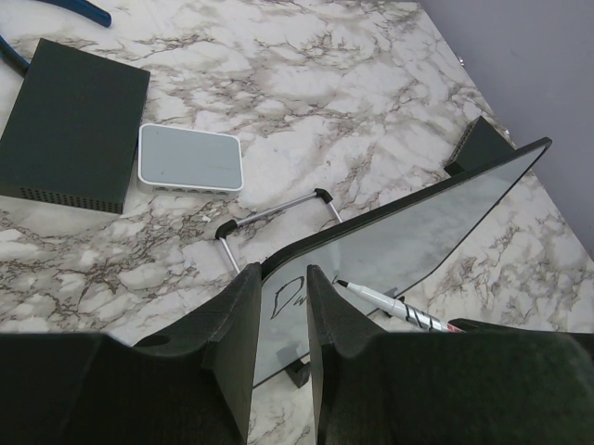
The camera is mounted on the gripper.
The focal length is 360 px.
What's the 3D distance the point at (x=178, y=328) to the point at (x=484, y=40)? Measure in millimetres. 863 mm
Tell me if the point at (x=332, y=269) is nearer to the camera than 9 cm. No
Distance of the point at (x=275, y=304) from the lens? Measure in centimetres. 18.8 cm
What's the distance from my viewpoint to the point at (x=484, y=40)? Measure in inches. 28.8 in
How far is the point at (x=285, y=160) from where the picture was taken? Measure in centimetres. 44.7 cm
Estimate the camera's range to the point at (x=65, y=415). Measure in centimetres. 3.0 cm
